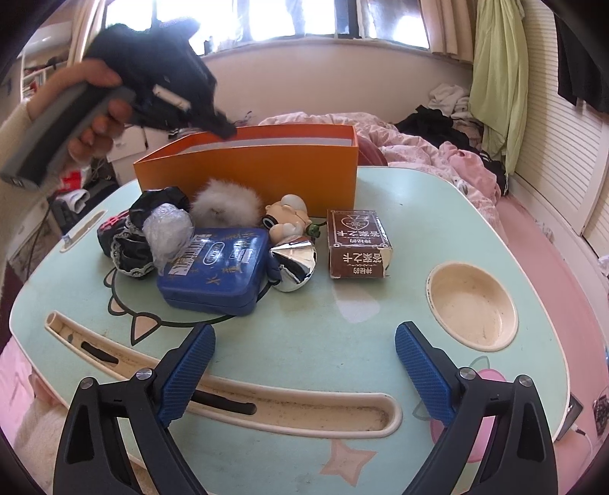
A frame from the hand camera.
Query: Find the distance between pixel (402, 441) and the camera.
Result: roughly 7.7 centimeters
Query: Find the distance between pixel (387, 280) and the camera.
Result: roughly 15.9 centimeters
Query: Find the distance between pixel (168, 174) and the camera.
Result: roughly 20.6 centimeters
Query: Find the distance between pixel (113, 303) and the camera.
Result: roughly 14.1 centimeters
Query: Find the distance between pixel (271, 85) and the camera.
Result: roughly 113.3 centimeters
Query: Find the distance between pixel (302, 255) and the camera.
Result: roughly 14.6 centimeters
